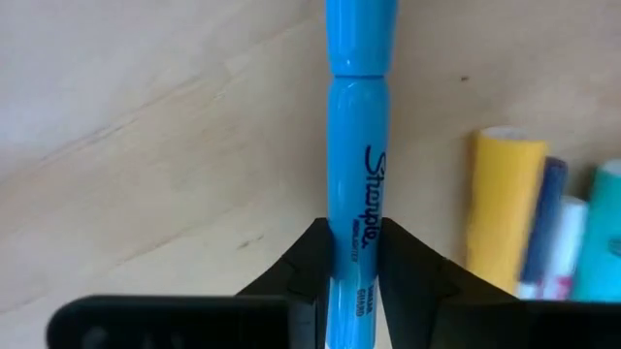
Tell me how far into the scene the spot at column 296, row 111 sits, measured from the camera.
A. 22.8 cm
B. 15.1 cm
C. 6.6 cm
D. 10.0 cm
D
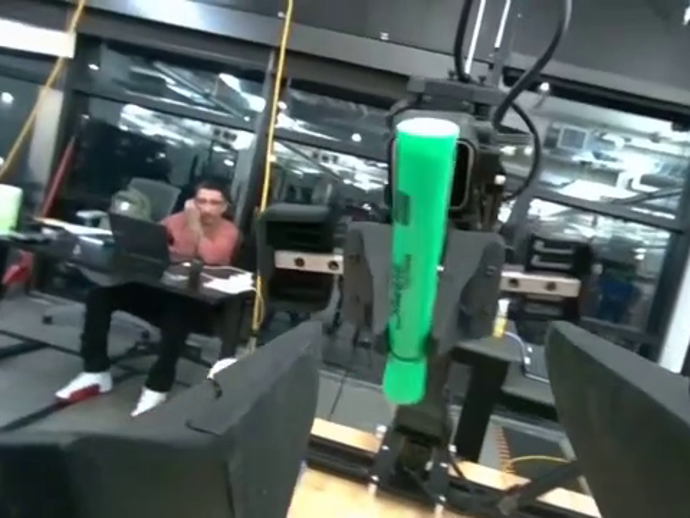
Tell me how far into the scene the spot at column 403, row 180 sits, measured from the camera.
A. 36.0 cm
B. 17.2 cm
B
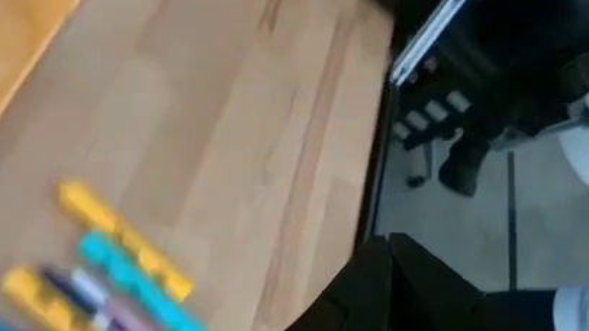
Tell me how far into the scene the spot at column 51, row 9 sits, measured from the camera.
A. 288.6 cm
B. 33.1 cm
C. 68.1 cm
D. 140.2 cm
B
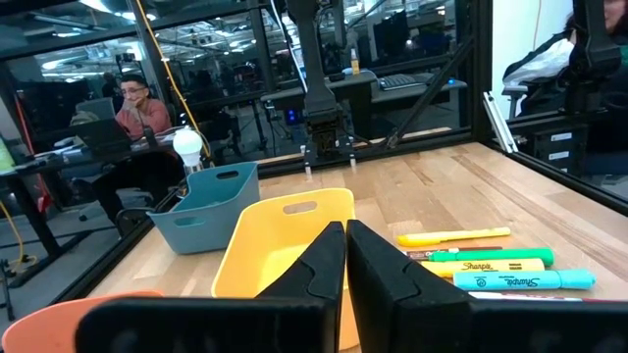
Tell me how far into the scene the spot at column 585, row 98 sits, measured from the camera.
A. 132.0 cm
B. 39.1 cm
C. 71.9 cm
C
